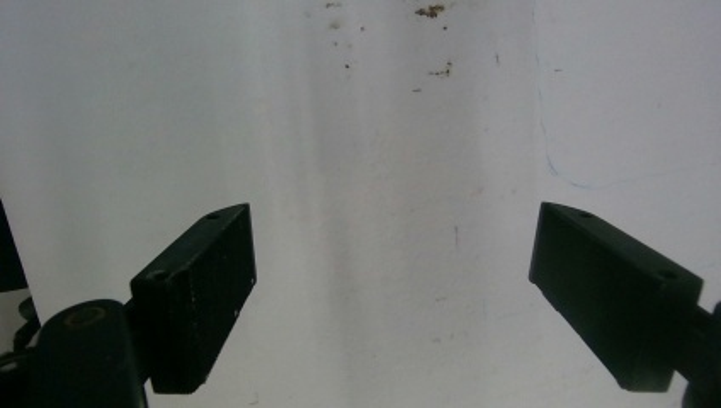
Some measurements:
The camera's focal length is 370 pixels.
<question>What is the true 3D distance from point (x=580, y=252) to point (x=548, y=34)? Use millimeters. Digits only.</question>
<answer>184</answer>
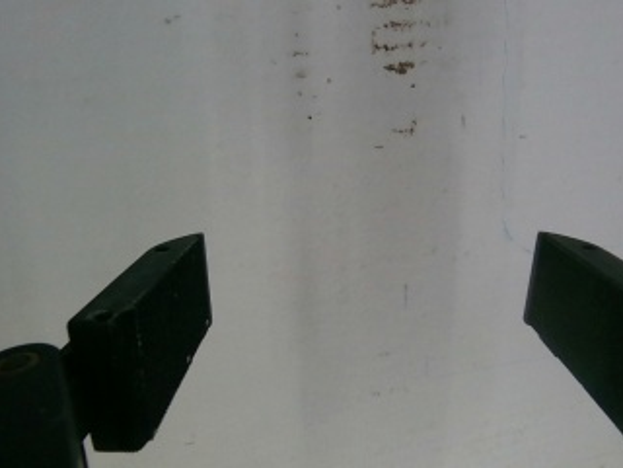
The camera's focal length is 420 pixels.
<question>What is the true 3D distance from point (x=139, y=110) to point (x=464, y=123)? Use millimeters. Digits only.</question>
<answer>175</answer>
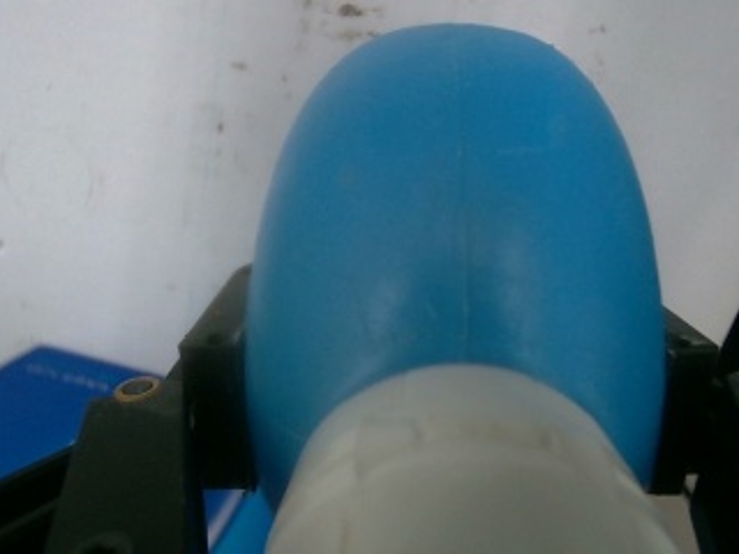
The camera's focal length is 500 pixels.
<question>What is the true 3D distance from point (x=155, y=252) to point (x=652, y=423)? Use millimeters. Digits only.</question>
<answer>265</answer>
